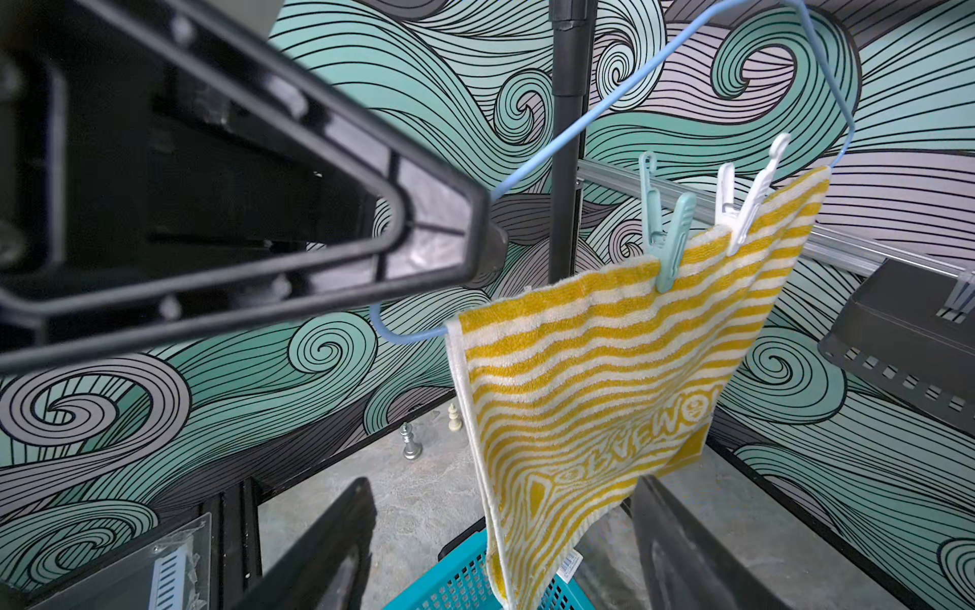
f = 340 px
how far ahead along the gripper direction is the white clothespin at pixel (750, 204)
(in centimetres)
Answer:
17.1
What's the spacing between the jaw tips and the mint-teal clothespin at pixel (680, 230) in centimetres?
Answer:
17.5
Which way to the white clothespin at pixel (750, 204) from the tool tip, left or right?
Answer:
right
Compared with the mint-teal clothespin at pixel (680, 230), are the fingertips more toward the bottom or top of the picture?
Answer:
bottom
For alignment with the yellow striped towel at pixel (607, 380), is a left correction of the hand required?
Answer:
nope
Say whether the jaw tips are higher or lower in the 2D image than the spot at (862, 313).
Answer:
lower
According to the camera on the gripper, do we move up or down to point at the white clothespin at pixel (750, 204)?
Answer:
up
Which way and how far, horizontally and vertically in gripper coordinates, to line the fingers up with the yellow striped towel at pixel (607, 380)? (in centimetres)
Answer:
6.8 to the right, 5.0 down
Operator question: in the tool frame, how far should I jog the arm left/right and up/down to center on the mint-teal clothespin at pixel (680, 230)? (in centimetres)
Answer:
10.6 to the right, 3.3 up
